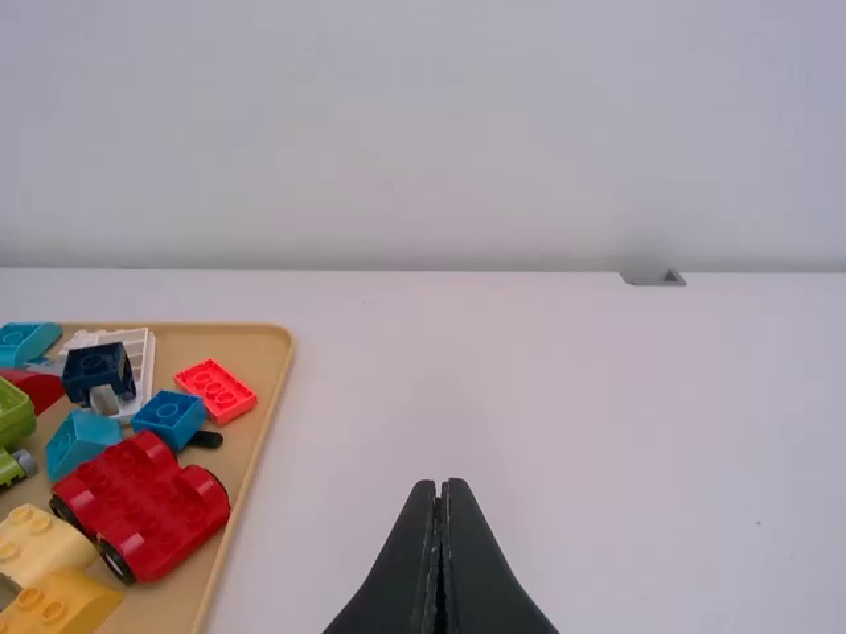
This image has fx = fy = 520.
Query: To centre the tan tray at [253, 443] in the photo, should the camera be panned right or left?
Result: Left
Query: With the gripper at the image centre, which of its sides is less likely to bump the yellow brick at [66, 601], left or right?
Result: Right
